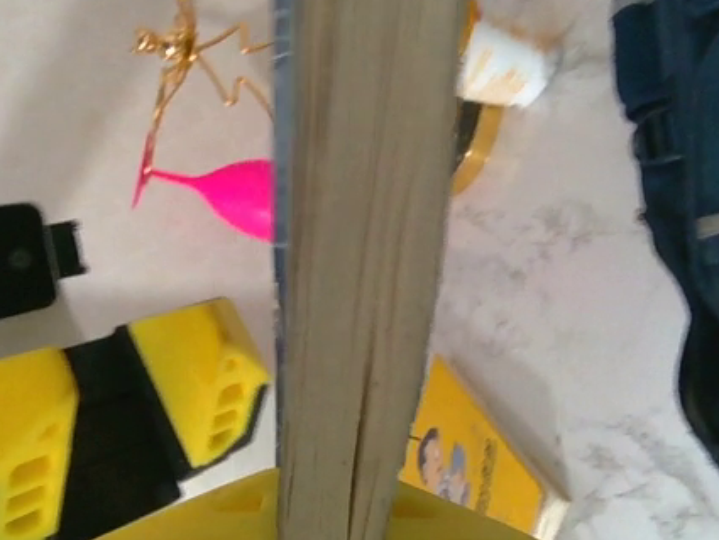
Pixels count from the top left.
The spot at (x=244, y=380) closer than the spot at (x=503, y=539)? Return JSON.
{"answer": false}

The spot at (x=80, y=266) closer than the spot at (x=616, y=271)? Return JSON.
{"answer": true}

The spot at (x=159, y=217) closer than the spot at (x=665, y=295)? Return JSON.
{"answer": false}

